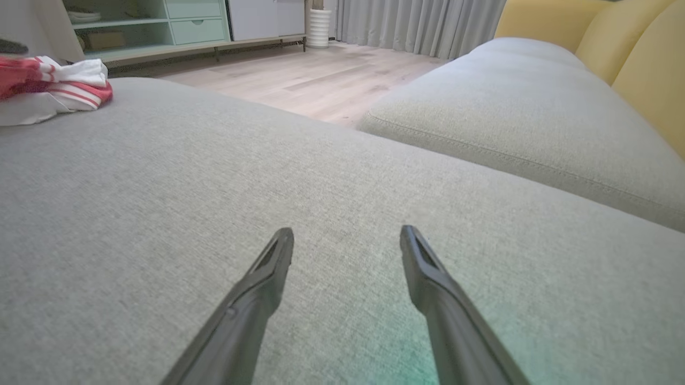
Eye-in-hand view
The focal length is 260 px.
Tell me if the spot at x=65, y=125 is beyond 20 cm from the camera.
Yes
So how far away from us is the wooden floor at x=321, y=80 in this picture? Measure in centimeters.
191.3
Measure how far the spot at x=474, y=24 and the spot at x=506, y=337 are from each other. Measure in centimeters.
363.3
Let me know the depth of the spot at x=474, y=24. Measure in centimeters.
276.0
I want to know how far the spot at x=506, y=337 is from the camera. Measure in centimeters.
11.1
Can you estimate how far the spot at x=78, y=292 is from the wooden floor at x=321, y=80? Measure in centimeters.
206.2
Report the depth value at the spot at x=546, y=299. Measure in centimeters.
12.8
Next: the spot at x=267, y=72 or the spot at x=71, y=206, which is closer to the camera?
spot at x=71, y=206
